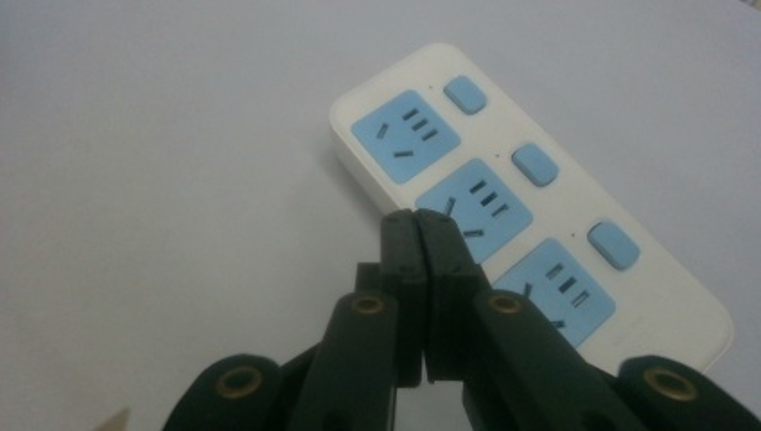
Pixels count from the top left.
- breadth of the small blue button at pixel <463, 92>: 18 millimeters.
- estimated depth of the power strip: 159 millimeters.
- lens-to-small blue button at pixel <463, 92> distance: 167 millimeters.
